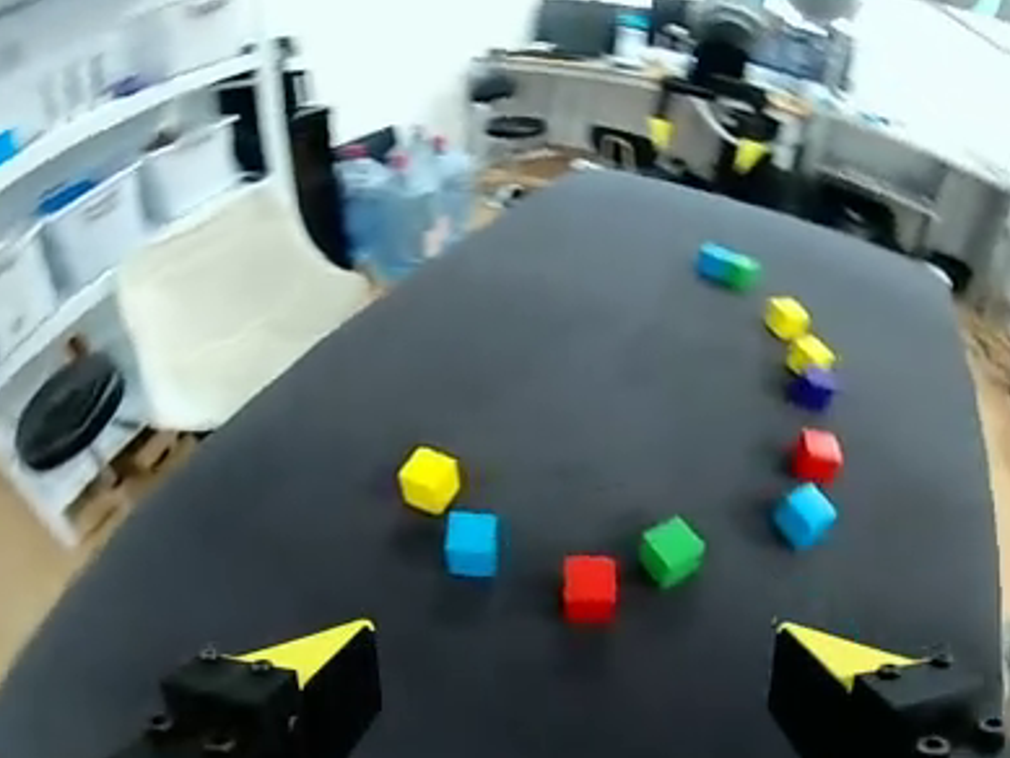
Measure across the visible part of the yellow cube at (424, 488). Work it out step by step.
Actual size ≈ 4.5 cm
Edge pixels: (415, 508), (443, 452)
Apparent size = √((443 − 415)² + (508 − 452)²) = 63 px
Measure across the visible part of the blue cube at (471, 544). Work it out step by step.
Actual size ≈ 4.2 cm
Edge pixels: (471, 512), (471, 577)
Apparent size = 577 − 512 = 65 px
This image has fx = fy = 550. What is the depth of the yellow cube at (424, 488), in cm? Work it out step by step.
Depth = focal length × actual size ÷ apparent size = 550 × 4.5 ÷ 63 = 39.3 cm
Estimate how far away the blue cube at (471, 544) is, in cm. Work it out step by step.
Depth = focal length × actual size ÷ apparent size = 550 × 4.2 ÷ 65 = 35.5 cm
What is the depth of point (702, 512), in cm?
39.5
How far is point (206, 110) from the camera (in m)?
1.363
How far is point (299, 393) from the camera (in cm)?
45.9
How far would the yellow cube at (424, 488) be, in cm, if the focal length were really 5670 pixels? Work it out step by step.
Depth = focal length × actual size ÷ apparent size = 5670 × 4.5 ÷ 63 = 405.0 cm
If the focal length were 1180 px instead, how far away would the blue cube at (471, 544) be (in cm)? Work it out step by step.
Depth = focal length × actual size ÷ apparent size = 1180 × 4.2 ÷ 65 = 76.2 cm
